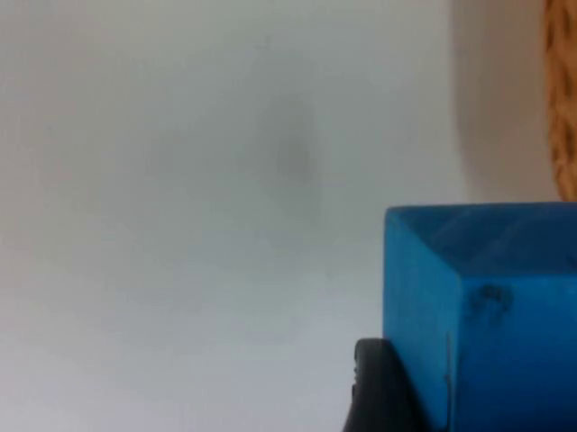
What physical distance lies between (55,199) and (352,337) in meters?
0.131

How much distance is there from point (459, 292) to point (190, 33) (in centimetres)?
17.3

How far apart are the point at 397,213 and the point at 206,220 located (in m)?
0.117

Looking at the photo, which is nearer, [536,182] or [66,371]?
[66,371]

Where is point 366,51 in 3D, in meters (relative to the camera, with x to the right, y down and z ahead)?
(0.031, -0.073, 0.232)

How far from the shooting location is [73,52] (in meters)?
0.209

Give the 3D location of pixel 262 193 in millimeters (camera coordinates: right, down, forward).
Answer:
(-12, -13, 225)

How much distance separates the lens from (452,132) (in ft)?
0.792

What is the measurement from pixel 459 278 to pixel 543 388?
0.020 metres

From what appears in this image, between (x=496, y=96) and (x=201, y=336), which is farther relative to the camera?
(x=496, y=96)

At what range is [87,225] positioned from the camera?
21.2 centimetres

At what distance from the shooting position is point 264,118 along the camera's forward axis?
0.737ft

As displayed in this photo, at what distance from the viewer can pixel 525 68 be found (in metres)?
0.247

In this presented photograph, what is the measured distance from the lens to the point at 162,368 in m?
0.219

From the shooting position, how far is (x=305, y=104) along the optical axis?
0.228 metres

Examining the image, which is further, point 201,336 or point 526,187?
point 526,187

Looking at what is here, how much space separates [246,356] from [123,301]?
2.11 inches

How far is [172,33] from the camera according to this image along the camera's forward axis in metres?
0.216

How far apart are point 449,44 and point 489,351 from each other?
7.46 inches

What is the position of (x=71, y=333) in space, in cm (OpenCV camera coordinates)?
(-8.4, 4.1, 21.2)

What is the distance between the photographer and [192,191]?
22.0 centimetres

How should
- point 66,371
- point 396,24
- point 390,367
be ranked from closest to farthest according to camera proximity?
point 390,367, point 66,371, point 396,24

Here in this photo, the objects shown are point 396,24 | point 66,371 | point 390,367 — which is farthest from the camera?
point 396,24
